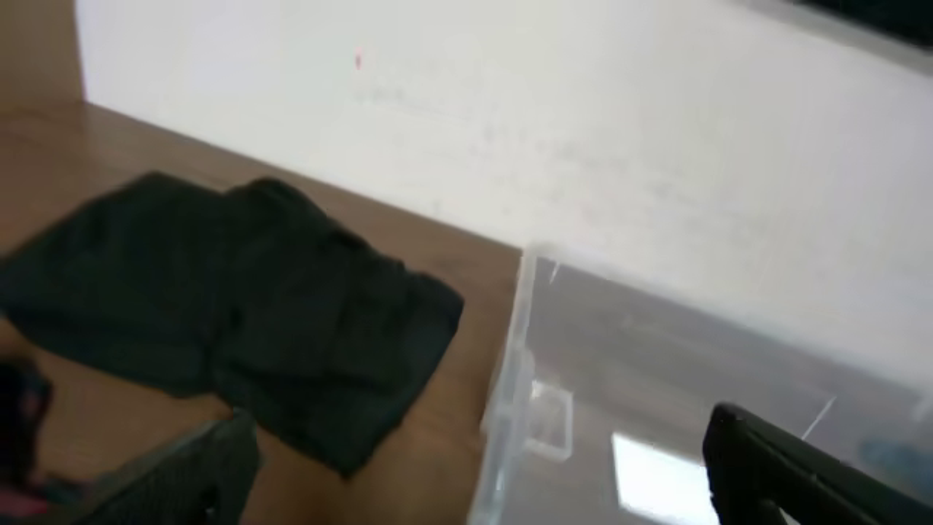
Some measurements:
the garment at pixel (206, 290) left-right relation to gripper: left
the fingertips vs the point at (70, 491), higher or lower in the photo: higher
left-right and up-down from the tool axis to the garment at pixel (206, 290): 18.7 cm to the left and 9.2 cm down
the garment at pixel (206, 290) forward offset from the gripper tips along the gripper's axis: 22.0 cm
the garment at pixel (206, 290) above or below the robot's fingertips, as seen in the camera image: above
